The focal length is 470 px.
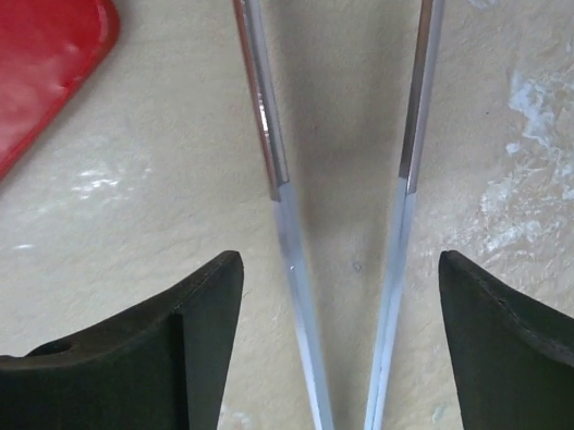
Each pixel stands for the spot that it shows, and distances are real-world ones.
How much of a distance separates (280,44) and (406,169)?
6.3cm

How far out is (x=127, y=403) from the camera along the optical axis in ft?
0.243

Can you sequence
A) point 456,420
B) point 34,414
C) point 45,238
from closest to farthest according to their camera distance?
point 34,414, point 45,238, point 456,420

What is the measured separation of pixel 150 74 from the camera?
166 mm

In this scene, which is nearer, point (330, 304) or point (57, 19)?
point (57, 19)

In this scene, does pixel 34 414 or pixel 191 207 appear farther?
pixel 191 207

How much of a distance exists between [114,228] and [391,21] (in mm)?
124

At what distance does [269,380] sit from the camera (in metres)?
0.205

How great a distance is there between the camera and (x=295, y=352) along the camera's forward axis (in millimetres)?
200

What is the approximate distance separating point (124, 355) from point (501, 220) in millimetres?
153

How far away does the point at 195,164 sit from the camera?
0.175 meters

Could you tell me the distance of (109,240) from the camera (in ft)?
0.608

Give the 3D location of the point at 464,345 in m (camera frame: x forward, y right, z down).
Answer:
(0.114, 0.044, 0.033)

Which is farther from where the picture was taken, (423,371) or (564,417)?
(423,371)

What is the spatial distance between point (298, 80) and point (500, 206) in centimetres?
9.2

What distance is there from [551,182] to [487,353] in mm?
108

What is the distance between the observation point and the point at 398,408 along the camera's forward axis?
0.687 ft

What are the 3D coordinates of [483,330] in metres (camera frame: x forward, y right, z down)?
(0.098, 0.042, 0.025)

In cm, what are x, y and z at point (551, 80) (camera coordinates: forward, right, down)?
(16.2, 9.7, -5.0)

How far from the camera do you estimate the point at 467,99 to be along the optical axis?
165 millimetres

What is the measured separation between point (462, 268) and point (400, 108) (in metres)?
0.071

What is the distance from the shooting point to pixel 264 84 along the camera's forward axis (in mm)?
166

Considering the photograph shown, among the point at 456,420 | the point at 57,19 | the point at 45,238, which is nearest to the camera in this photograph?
the point at 57,19
